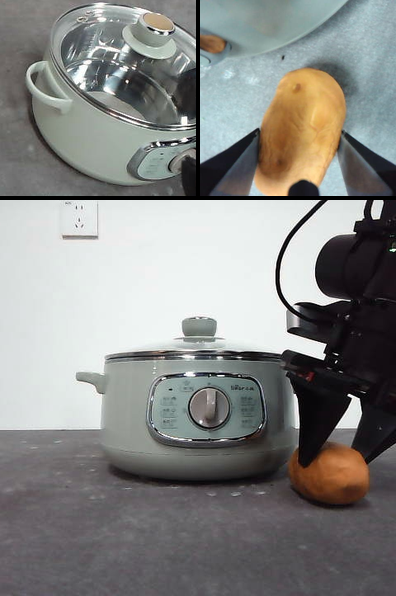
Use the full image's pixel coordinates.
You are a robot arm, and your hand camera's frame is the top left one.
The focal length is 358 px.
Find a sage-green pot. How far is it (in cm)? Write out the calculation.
Pixel: (96, 133)
Opposite edges: (79, 170), (168, 18)
Apparent size = sqrt((168 - 79)^2 + (170 - 18)^2) = 176 px
True size: about 21.6 cm
Distance from the camera = focal length * true size / apparent size = 358 * 21.6 / 176 = 43.9 cm
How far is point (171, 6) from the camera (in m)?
0.874
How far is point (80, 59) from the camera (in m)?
0.523
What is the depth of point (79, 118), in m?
0.406
